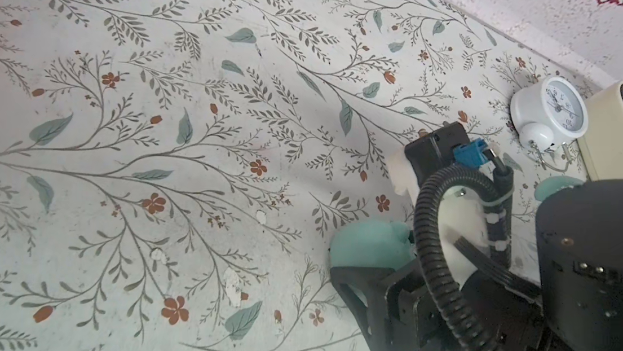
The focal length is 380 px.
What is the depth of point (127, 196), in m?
0.285
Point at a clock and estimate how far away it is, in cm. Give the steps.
Position in the image: (548, 110)
Edges: (535, 83), (562, 144)
Apparent size = sqrt((562 - 535)**2 + (144 - 83)**2) = 67 px
True size ~ 7.7 cm
Depth = focal length * true size / apparent size = 380 * 7.7 / 67 = 43.7 cm
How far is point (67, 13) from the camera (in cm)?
31.9
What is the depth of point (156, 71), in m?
0.330
